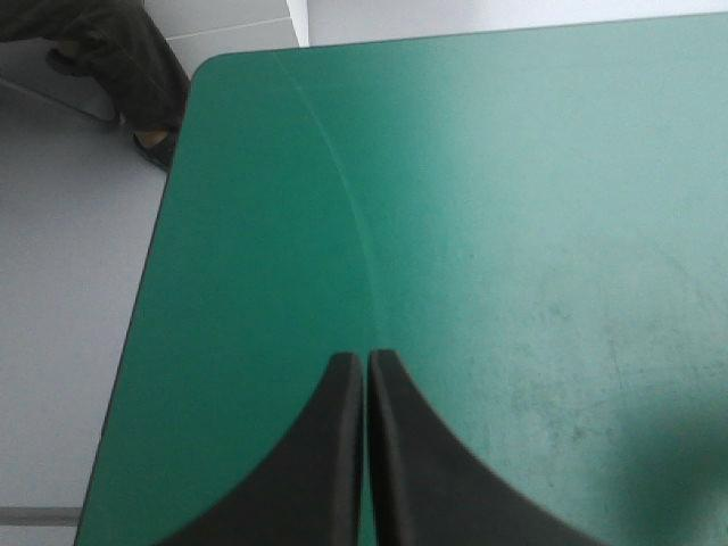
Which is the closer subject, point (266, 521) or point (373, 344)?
point (266, 521)

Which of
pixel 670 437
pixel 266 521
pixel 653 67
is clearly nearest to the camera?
pixel 266 521

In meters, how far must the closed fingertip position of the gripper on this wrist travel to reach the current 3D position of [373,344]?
0.28

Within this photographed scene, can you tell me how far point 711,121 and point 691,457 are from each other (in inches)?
10.45

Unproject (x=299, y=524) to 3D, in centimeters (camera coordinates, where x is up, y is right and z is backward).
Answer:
(-3.0, -0.6, -6.1)

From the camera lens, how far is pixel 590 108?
0.47 meters

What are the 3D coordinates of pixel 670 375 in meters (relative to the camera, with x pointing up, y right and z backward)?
(-0.084, 0.199, -0.364)

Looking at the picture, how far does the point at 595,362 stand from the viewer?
14.75 inches

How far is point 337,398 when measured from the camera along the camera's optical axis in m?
0.09

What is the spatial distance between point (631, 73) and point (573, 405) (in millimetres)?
293

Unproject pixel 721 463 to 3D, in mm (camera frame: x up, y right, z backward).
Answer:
(-130, 215, -338)

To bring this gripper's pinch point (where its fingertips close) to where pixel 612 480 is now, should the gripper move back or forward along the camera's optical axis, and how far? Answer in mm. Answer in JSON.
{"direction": "forward", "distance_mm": 222}

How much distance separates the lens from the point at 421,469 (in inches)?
2.93

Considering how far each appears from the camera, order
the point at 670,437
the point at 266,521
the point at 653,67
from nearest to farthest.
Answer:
1. the point at 266,521
2. the point at 670,437
3. the point at 653,67

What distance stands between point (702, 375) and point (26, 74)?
1.77m

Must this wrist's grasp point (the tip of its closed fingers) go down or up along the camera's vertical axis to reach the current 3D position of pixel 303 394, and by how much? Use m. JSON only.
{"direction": "down", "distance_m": 0.073}

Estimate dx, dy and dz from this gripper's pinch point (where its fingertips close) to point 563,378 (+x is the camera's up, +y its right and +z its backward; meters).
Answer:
(-0.056, 0.133, -0.253)

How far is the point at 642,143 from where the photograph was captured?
0.45 meters

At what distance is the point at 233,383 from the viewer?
1.322 feet

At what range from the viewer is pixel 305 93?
0.53 m

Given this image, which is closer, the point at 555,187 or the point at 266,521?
the point at 266,521

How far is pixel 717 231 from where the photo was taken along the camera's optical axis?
406 mm

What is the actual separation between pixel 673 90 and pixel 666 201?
11.2 centimetres

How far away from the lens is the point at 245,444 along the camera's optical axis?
1.252 ft

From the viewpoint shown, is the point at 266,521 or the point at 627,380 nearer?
the point at 266,521

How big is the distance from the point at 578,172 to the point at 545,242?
0.07 m

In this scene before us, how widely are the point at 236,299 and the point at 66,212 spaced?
4.158ft
